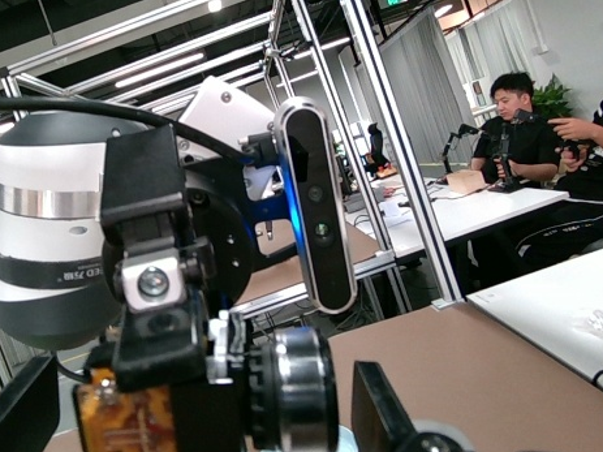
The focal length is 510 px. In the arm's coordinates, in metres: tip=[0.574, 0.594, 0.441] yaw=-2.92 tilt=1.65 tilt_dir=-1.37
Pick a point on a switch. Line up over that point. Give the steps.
Switch: pixel (214, 407)
Spot straight below the gripper: (209, 370)
Gap right in the picture ~ 0.001 m
Gap up in the picture ~ -0.019 m
Picture right, in the arm's axes = (cos(yaw), sin(yaw)) = (cos(-2.92), sin(-2.92)) = (-0.976, -0.220)
Picture up, in the arm's axes = (-sin(yaw), cos(yaw)) = (0.220, -0.976)
Move = gap right * picture right + gap up * picture up = 0.001 * (-0.976, -0.220) + (-0.019) * (0.220, -0.976) = (-0.005, 0.018) m
New position = tip + move = (0.574, 0.594) + (-0.005, 0.018) = (0.569, 0.612) m
Distance to move = sqrt((-0.005)**2 + 0.018**2) = 0.019 m
Lined up already (within 0.02 m)? 0.019 < 0.02, so yes
